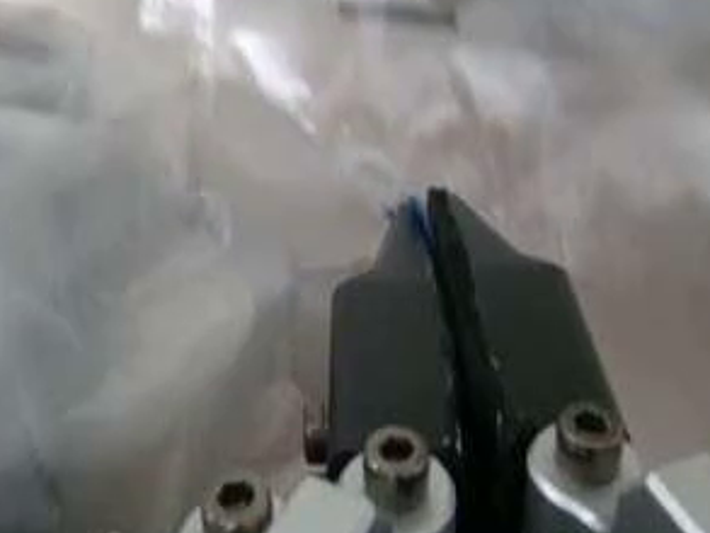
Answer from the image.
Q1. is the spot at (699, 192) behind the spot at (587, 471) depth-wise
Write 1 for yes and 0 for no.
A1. 1

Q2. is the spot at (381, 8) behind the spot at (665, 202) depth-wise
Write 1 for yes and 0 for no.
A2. 1

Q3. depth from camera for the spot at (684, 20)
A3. 16.5 centimeters

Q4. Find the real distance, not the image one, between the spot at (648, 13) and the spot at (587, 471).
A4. 10.8 centimeters

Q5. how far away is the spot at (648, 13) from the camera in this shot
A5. 17.1 centimeters

